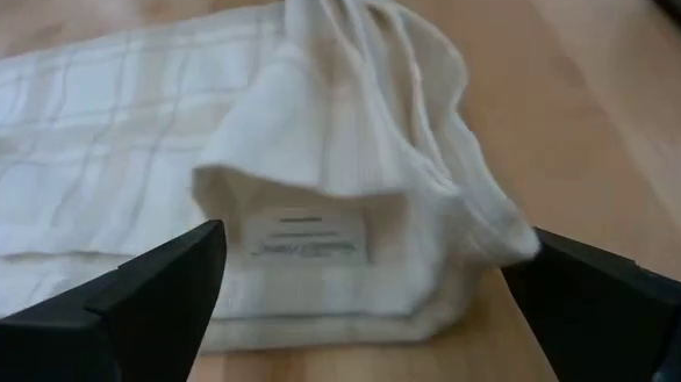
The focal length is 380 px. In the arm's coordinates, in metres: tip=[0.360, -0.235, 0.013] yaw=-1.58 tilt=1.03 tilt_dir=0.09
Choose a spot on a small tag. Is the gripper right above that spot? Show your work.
Small tag: pixel (303, 237)
Going straight down, the gripper lands at: (364, 263)
Offset right in the image: about -0.020 m
Offset up in the image: about 0.011 m
Image right, in the arm's axes = (cos(yaw), sin(yaw)) = (cos(-1.58), sin(-1.58)) = (-0.009, -1.000)
Image up, in the arm's axes = (-sin(yaw), cos(yaw)) = (1.000, -0.009)
Move = offset right * image right + offset up * image up = -0.020 * (-0.009, -1.000) + 0.011 * (1.000, -0.009) = (0.011, 0.020) m
New position = tip + move = (0.360, -0.235) + (0.011, 0.020) = (0.371, -0.215) m
Length of the move = sqrt(0.011^2 + 0.020^2) = 0.023 m
Lined up (within 0.02 m)? 0.023 >= 0.02, so no
